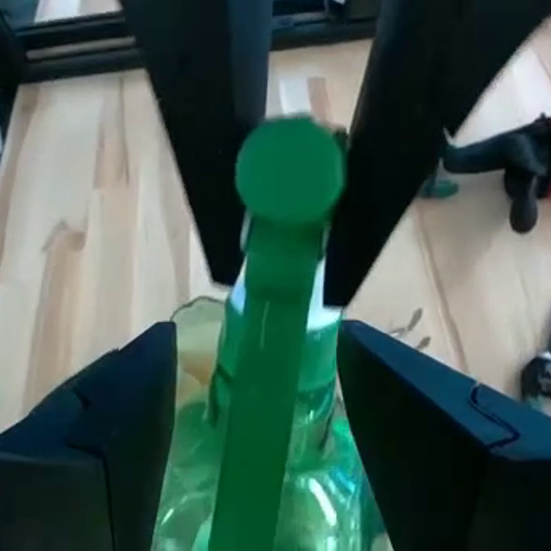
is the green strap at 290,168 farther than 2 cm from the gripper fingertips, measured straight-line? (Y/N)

Y

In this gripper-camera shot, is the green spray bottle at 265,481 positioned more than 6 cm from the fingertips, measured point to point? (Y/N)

N

